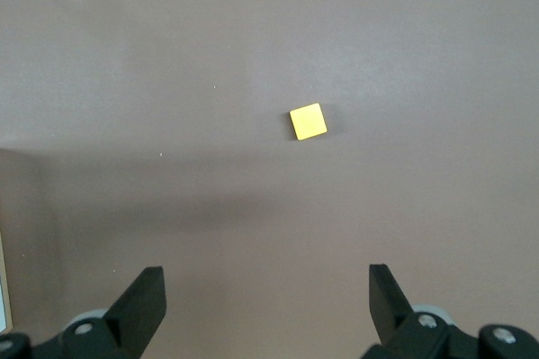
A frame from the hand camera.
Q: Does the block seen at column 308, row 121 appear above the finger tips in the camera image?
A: Yes.
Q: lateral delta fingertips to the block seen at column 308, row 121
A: Something like 0.045 metres right.
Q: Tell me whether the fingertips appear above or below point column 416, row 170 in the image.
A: In the image, the fingertips are below point column 416, row 170.
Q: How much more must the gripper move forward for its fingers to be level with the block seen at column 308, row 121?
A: About 0.423 metres along the axis.
